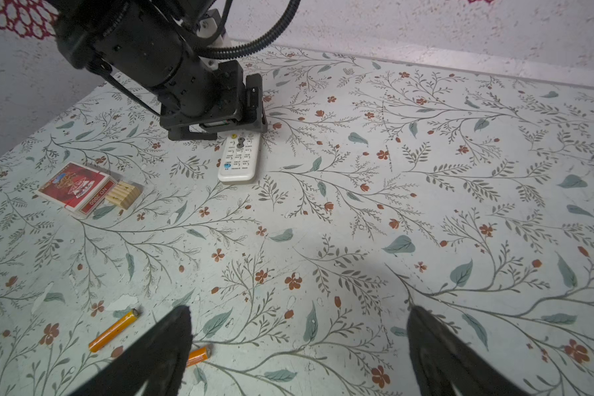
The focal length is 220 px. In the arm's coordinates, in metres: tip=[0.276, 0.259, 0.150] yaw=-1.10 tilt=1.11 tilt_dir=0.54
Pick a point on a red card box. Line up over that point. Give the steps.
Red card box: pixel (75, 184)
Where the gripper would land: (317, 343)
Gap right in the picture ≈ -0.327 m
Gap up in the picture ≈ 0.180 m
Picture right, in the arm's axes = (cos(yaw), sin(yaw)) = (cos(-1.10), sin(-1.10)) = (0.454, -0.891)
Picture up, in the arm's axes = (-sin(yaw), cos(yaw)) = (0.891, 0.454)
Move = gap right × picture right + gap up × picture up = -0.327 × (0.454, -0.891) + 0.180 × (0.891, 0.454) = (0.012, 0.373) m
New position = tip + move = (0.276, 0.259) + (0.012, 0.373) = (0.288, 0.632) m
Length of the move = √(0.012² + 0.373²) = 0.373 m
Lined up before moving (within 0.02 m)? 0.373 ≥ 0.02, so no
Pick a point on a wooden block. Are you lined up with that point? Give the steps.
Wooden block: pixel (124, 195)
Where the gripper would land: (317, 343)
Gap right in the picture ≈ -0.251 m
Gap up in the picture ≈ 0.161 m
Picture right, in the arm's axes = (cos(yaw), sin(yaw)) = (cos(-1.10), sin(-1.10)) = (0.454, -0.891)
Picture up, in the arm's axes = (-sin(yaw), cos(yaw)) = (0.891, 0.454)
Move = gap right × picture right + gap up × picture up = -0.251 × (0.454, -0.891) + 0.161 × (0.891, 0.454) = (0.029, 0.297) m
New position = tip + move = (0.276, 0.259) + (0.029, 0.297) = (0.305, 0.556) m
Length of the move = √(0.029² + 0.297²) = 0.298 m
Lined up (within 0.02 m)? 0.298 ≥ 0.02, so no
